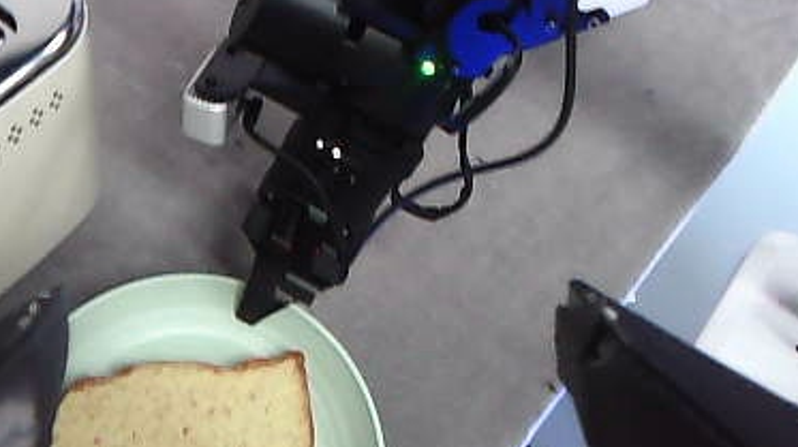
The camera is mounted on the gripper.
The plate at (351, 433) closer than 20cm to the fingertips? (Y/N)
=> N
